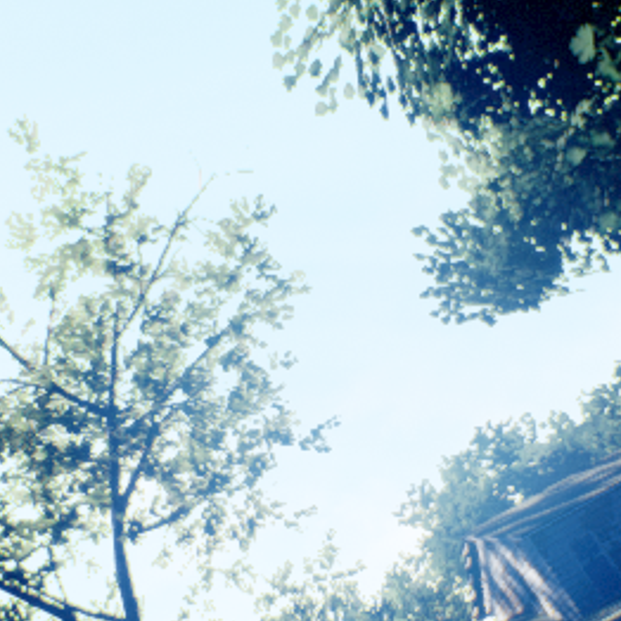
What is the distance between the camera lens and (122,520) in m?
28.7

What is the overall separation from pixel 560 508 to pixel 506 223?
353 inches

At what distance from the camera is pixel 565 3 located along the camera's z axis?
19.3 metres

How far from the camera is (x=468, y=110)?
2137 centimetres

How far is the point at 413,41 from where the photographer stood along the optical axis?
1986cm

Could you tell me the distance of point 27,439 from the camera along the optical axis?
30.9 meters

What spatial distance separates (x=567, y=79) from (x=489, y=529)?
48.3 ft

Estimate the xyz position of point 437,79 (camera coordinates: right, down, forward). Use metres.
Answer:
(3.49, -6.03, 21.10)

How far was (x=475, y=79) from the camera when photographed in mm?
21127

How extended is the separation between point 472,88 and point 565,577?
1447cm

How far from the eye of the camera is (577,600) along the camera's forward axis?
21.4 m

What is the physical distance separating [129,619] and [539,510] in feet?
53.6

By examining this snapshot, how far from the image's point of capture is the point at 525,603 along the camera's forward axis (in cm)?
2584

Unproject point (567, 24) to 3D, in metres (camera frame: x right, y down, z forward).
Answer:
(6.27, -6.73, 18.91)

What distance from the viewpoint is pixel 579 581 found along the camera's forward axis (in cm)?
2174

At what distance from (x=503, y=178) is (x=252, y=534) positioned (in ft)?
73.0

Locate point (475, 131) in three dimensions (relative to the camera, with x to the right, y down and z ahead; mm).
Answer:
(4655, -4812, 21566)
